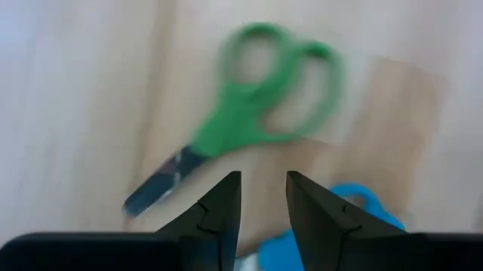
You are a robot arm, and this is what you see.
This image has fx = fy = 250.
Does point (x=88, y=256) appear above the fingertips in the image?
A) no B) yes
A
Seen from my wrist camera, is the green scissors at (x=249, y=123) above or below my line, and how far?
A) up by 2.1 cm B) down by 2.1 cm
A
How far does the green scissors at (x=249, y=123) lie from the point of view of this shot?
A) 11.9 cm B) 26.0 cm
A
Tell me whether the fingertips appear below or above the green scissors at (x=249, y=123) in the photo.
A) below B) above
A
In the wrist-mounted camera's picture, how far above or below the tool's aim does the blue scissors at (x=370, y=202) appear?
Down by 1.8 cm
